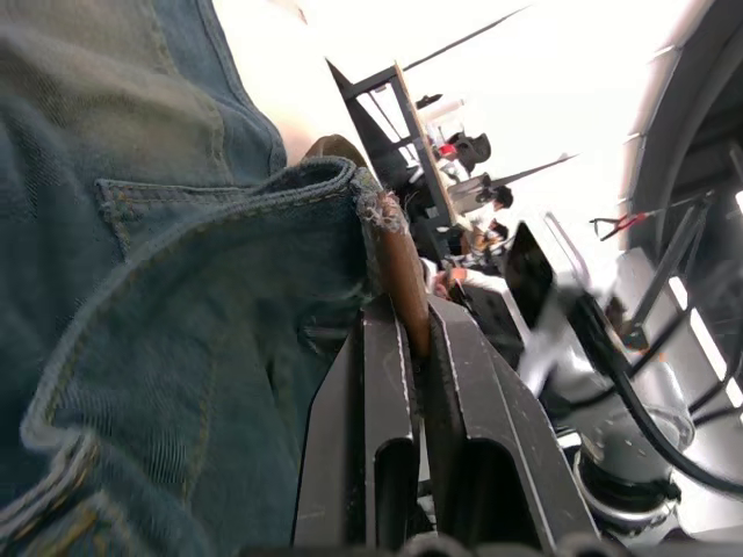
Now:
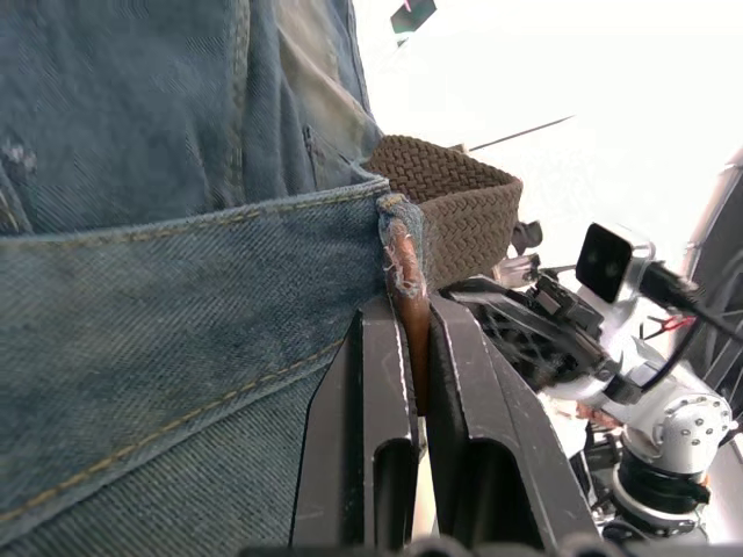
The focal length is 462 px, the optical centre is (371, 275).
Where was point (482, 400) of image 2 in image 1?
on the gripper
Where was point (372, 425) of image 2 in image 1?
on the gripper
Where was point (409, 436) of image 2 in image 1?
on the gripper
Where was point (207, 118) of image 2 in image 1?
out of view
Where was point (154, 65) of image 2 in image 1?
out of view
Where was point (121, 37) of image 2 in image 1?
out of view
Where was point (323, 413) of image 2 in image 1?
on the gripper
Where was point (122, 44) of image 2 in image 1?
out of view
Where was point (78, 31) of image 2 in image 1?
out of view
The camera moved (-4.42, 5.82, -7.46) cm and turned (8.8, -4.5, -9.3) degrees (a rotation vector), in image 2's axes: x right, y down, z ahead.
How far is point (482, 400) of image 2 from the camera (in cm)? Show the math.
Match in image 1: it moves with the camera, so can't triangulate
Depth by eye: about 6.6 cm
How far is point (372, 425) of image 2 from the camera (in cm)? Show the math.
Match in image 1: it moves with the camera, so can't triangulate
Depth by eye: about 6.2 cm
